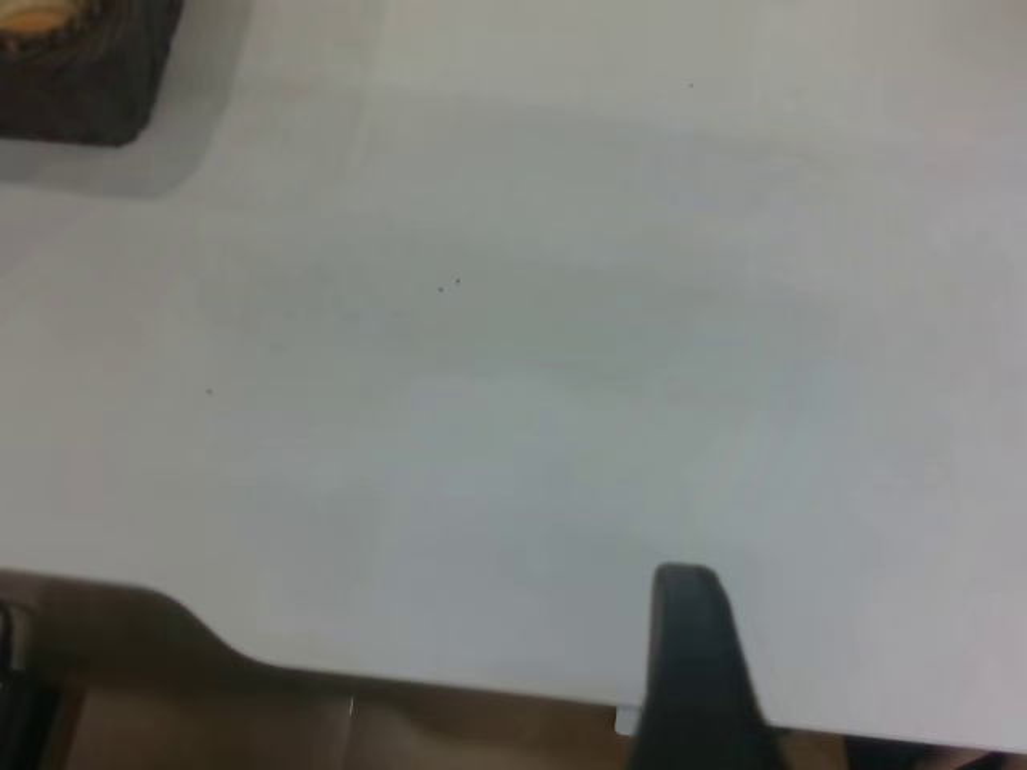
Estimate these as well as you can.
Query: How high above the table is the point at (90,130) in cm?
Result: 1.9 centimetres
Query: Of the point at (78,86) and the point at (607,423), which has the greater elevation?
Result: the point at (78,86)
